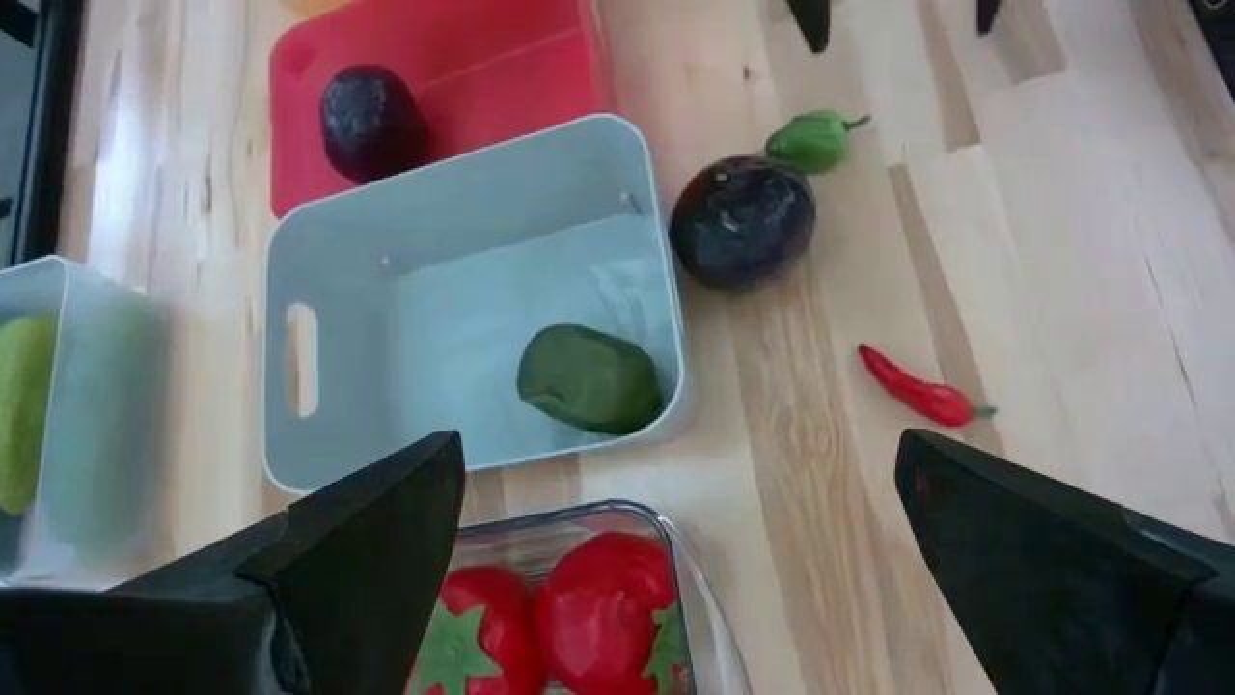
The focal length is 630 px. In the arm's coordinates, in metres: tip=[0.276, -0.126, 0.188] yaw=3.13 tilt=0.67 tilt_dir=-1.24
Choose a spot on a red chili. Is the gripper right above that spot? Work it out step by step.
Red chili: pixel (940, 404)
Where the gripper would land: (753, 505)
Error right in the image: about 0.084 m
Error up in the image: about 0.041 m
Image right, in the arm's axes = (cos(yaw), sin(yaw)) = (cos(3.13), sin(3.13)) = (-1.000, 0.012)
Image up, in the arm's axes = (-sin(yaw), cos(yaw)) = (-0.012, -1.000)
Move = error right * image right + error up * image up = 0.084 * (-1.000, 0.012) + 0.041 * (-0.012, -1.000) = (-0.084, -0.040) m
Goal = tip + move = (0.276, -0.126) + (-0.084, -0.040) = (0.192, -0.166) m
Length of the move = sqrt((-0.084)^2 + (-0.040)^2) = 0.093 m
Lined up (within 0.02 m)? 0.093 >= 0.02, so no
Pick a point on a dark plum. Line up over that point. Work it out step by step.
Dark plum: pixel (743, 211)
Where the gripper would land: (753, 505)
Error right in the image: about 0.007 m
Error up in the image: about 0.119 m
Image right, in the arm's axes = (cos(yaw), sin(yaw)) = (cos(3.13), sin(3.13)) = (-1.000, 0.012)
Image up, in the arm's axes = (-sin(yaw), cos(yaw)) = (-0.012, -1.000)
Move = error right * image right + error up * image up = 0.007 * (-1.000, 0.012) + 0.119 * (-0.012, -1.000) = (-0.008, -0.119) m
Goal = tip + move = (0.276, -0.126) + (-0.008, -0.119) = (0.268, -0.245) m
Length of the move = sqrt((-0.008)^2 + (-0.119)^2) = 0.119 m
Lined up already (within 0.02 m)? 0.119 >= 0.02, so no
